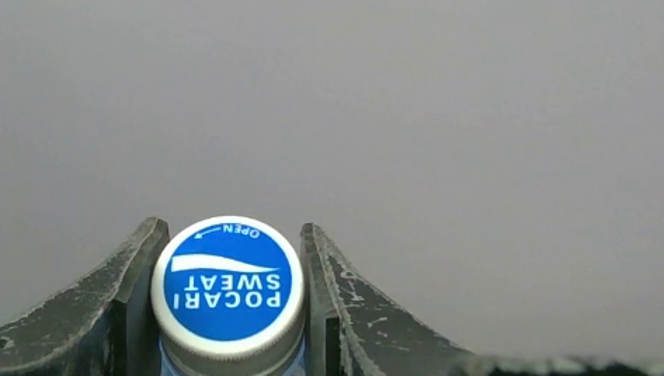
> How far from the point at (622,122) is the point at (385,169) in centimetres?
~26.4 centimeters
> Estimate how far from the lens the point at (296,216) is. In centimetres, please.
~52.3 centimeters
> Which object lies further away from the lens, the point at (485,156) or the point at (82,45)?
the point at (485,156)
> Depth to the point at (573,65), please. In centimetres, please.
~58.0 centimeters
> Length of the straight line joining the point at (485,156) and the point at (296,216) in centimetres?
~18.9 centimeters
